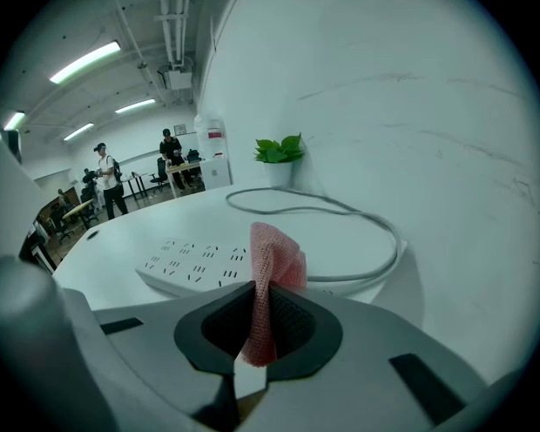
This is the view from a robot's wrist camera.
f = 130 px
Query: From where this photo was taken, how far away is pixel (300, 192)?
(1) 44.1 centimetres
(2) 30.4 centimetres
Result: (1) 44.1 centimetres
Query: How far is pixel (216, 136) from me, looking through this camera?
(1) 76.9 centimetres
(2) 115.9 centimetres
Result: (2) 115.9 centimetres
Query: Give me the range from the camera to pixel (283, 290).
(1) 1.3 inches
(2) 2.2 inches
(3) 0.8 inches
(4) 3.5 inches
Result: (4) 3.5 inches
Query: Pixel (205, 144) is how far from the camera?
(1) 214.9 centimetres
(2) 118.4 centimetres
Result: (2) 118.4 centimetres
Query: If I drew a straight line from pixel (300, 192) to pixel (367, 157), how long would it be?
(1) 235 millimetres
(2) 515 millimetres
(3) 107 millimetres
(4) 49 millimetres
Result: (1) 235 millimetres
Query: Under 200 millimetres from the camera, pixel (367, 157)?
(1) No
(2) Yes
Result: (1) No
